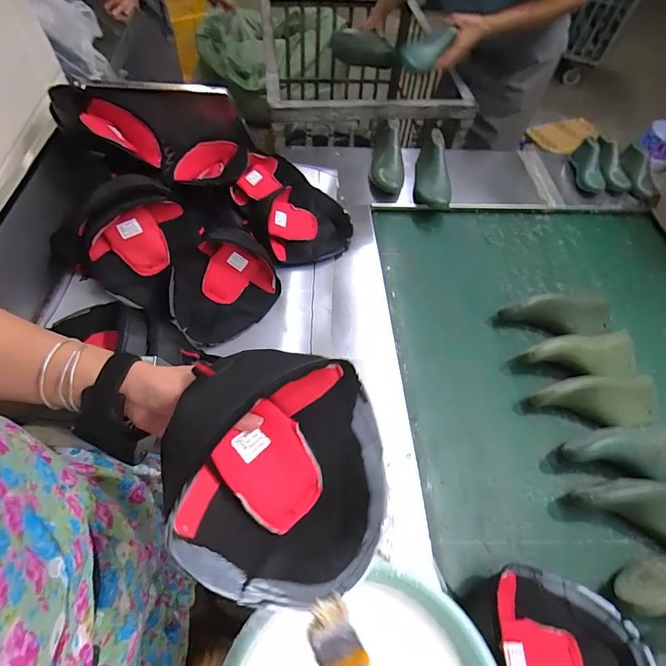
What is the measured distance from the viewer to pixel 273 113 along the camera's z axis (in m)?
1.037

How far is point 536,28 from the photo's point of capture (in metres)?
1.091

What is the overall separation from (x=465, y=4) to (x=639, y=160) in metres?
0.680

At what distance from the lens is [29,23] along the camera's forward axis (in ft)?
2.157

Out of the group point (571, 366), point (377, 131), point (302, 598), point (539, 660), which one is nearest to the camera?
point (302, 598)

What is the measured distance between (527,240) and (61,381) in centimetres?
101.2

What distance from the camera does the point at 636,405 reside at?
700 mm

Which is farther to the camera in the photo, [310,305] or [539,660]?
[310,305]

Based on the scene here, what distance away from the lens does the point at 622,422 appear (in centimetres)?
69.8

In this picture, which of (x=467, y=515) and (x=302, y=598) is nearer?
(x=302, y=598)

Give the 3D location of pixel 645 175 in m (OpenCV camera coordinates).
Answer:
(0.867, -0.436, 1.065)

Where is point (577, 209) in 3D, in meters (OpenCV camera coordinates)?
(0.655, -0.330, 1.029)

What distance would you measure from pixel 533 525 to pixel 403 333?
0.402 m

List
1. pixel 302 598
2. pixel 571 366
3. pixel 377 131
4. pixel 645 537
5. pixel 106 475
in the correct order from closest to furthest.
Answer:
1. pixel 302 598
2. pixel 106 475
3. pixel 645 537
4. pixel 571 366
5. pixel 377 131

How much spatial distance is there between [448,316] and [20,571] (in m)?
0.784

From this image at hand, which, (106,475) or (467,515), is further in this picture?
(467,515)

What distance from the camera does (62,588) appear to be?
0.230 meters

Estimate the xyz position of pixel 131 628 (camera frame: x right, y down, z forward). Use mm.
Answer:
(-175, 257, 335)

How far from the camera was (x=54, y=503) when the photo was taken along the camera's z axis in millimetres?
267

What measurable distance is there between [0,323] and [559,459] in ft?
2.645

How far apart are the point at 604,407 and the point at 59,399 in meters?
0.808

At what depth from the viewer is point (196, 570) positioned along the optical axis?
265mm

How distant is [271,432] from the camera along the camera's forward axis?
0.348 m
